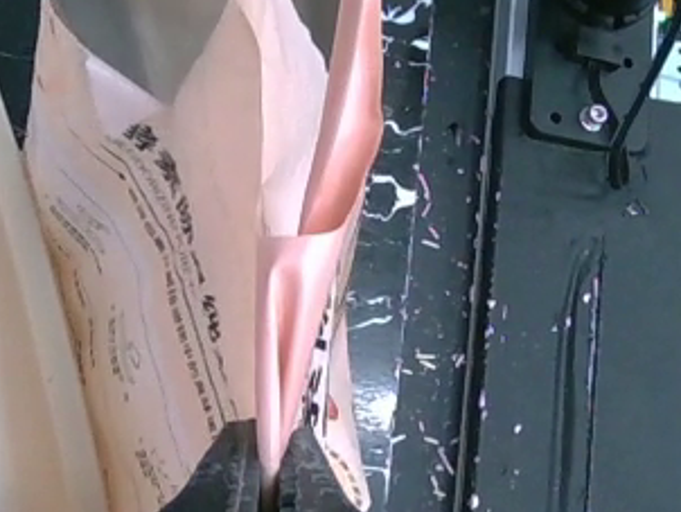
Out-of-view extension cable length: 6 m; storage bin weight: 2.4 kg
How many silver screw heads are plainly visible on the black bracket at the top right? One
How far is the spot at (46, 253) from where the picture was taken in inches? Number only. 12.5
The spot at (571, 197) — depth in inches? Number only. 18.8
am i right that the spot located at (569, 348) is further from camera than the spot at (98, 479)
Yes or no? Yes
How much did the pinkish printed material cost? Can't tell from the photo
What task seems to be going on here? The gripper seems to be handling a soft, pinkish printed bag or wrapper.
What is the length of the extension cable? 6 m
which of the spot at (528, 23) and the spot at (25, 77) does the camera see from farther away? spot at (528, 23)
